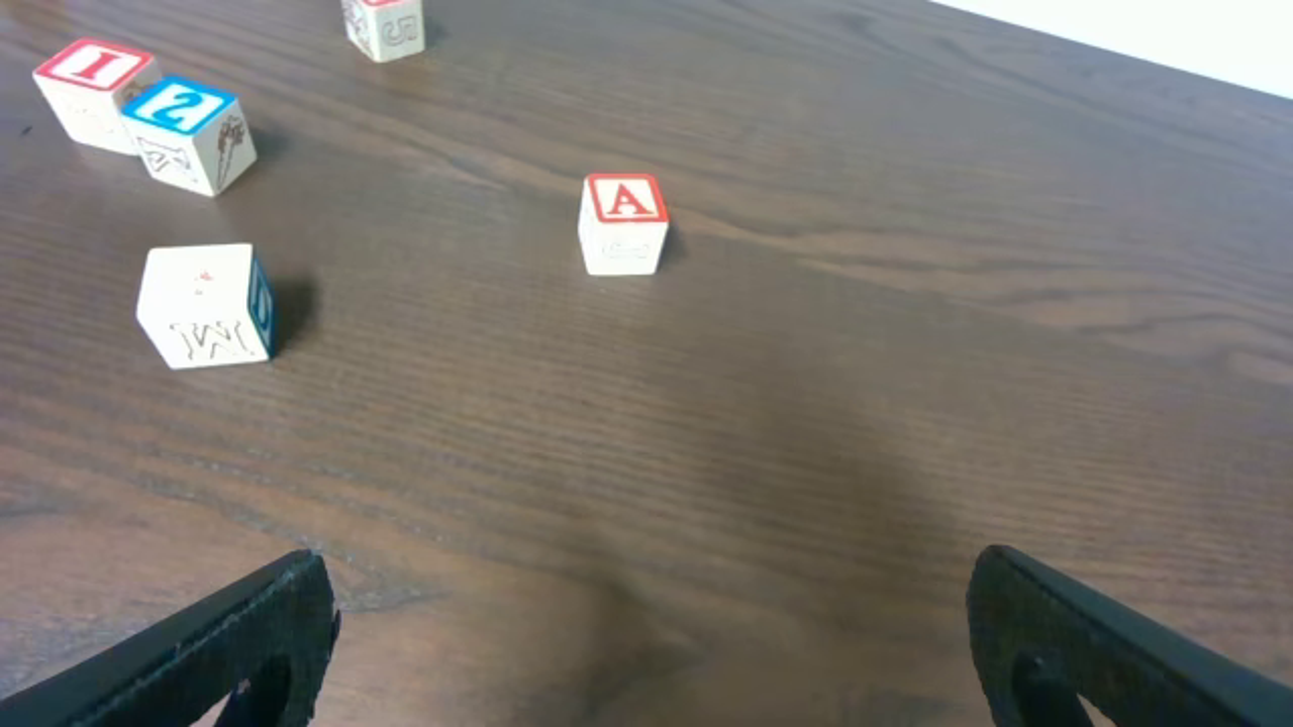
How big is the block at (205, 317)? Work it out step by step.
Actual size ≈ 3.9 cm
Opposite edges: (201, 247), (208, 366)
Size in the image = √((208 − 201)² + (366 − 247)²) = 119 px
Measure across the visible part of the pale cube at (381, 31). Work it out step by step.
Actual size ≈ 3.9 cm
Opposite edges: (346, 31), (423, 31)
Size in the image = 423 − 346 = 77 px
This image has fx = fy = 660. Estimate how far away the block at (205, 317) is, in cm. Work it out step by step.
Depth = focal length × actual size ÷ size in the image = 660 × 3.9 ÷ 119 = 21.6 cm
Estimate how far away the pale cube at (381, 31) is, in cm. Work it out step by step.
Depth = focal length × actual size ÷ size in the image = 660 × 3.9 ÷ 77 = 33.4 cm
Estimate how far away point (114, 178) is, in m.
0.26
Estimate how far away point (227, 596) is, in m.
0.08
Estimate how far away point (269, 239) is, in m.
0.26
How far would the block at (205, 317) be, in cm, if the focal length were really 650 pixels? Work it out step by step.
Depth = focal length × actual size ÷ size in the image = 650 × 3.9 ÷ 119 = 21.3 cm
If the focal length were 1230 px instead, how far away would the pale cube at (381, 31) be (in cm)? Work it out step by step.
Depth = focal length × actual size ÷ size in the image = 1230 × 3.9 ÷ 77 = 62.3 cm
